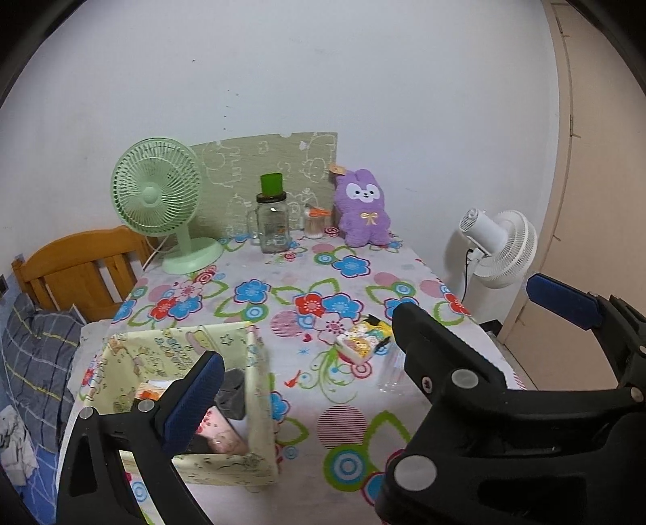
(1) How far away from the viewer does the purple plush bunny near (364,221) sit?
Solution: About 60 cm.
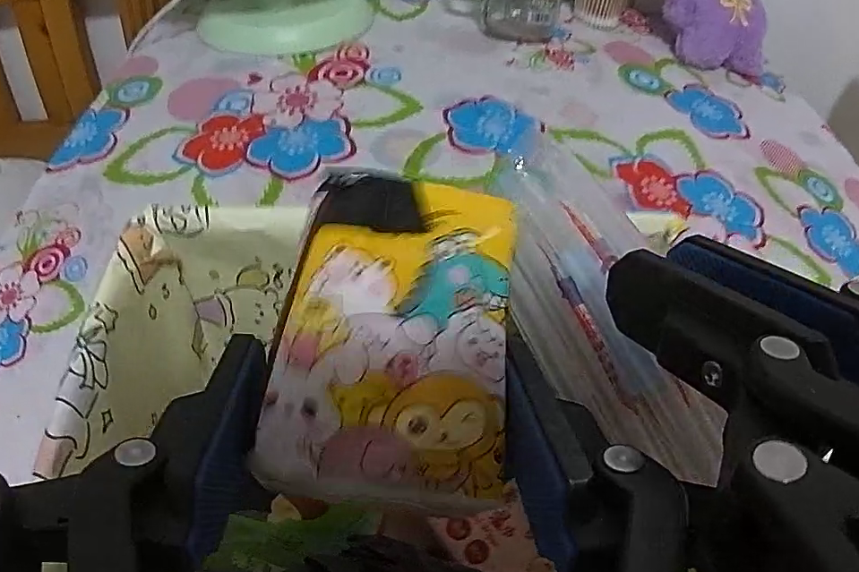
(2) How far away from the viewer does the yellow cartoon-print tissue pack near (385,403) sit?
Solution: About 10 cm.
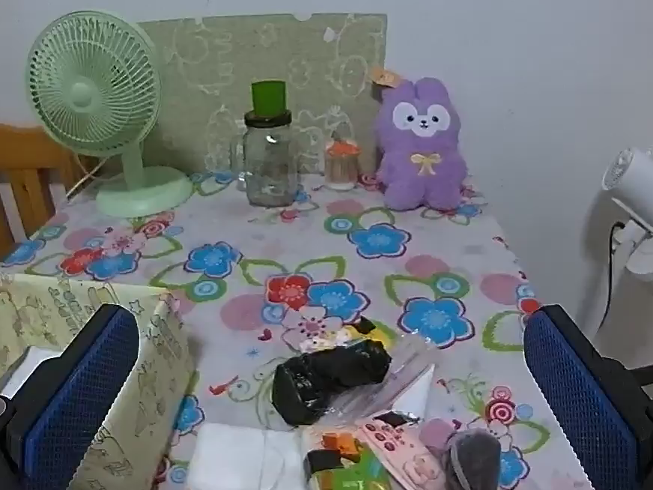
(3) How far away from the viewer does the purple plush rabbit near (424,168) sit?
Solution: About 68 cm.
